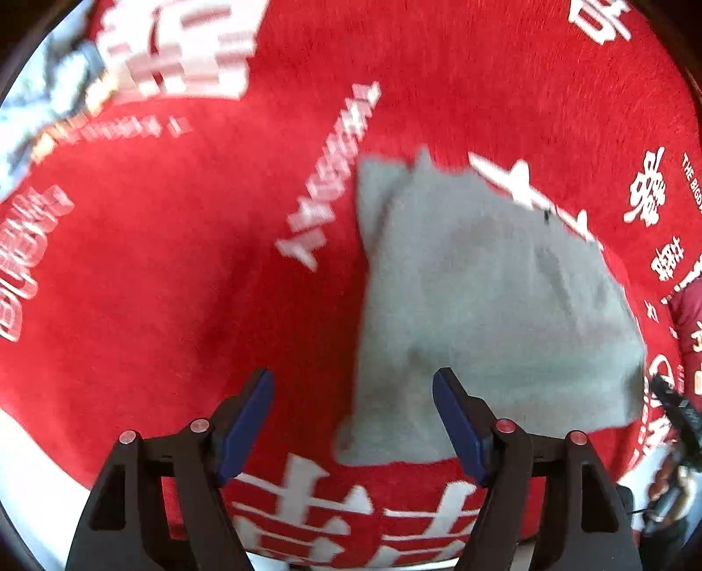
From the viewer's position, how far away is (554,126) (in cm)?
24.5

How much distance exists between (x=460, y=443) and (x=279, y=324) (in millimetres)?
136

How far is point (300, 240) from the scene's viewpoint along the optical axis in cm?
21.1

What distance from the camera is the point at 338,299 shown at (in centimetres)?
19.8

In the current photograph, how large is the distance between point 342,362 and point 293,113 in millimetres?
312

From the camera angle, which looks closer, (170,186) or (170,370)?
(170,370)

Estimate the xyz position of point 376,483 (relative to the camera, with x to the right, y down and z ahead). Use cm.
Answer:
(1.4, 11.4, 14.1)

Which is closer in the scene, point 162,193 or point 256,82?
point 162,193

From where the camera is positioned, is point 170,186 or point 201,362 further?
point 170,186

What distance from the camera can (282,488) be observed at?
0.435 feet

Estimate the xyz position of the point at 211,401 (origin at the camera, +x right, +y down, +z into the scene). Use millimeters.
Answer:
(-91, 65, 148)

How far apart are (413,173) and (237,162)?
0.572 feet

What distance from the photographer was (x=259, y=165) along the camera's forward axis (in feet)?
0.777

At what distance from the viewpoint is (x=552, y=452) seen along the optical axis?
6.1 centimetres

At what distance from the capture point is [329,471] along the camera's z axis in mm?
142

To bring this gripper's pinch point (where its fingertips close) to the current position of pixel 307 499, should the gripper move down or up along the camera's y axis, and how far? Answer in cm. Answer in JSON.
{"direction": "down", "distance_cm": 8.7}

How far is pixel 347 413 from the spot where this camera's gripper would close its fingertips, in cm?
5.0

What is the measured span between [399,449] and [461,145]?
360 mm

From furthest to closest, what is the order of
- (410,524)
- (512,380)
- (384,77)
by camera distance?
1. (384,77)
2. (512,380)
3. (410,524)

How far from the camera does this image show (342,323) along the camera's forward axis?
0.629ft

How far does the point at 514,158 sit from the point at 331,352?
14.43 inches

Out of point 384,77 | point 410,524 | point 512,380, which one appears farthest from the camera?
point 384,77

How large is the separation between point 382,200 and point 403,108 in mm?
176

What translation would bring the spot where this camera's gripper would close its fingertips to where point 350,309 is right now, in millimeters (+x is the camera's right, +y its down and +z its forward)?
(-2, -28, 66)

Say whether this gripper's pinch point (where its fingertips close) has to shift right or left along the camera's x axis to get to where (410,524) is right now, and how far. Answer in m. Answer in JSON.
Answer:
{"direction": "right", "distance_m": 0.038}

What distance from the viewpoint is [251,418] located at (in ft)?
0.294

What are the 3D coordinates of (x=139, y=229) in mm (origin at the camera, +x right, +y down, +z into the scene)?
(-175, -58, 165)
